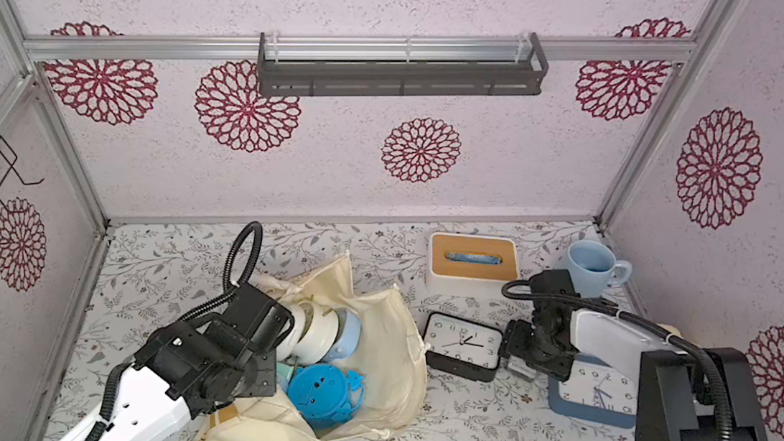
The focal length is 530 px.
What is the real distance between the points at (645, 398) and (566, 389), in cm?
42.5
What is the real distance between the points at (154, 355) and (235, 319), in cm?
9.6
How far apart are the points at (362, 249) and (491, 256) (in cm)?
27.5
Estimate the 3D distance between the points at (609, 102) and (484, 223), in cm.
34.6
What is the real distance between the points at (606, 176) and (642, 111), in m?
0.160
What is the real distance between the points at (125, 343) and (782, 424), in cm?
110.5
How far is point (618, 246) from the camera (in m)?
1.246
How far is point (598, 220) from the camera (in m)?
1.266
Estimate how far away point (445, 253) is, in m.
1.099
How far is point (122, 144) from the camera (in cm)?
111.2
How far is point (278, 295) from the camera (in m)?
0.744
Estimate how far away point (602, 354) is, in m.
0.646
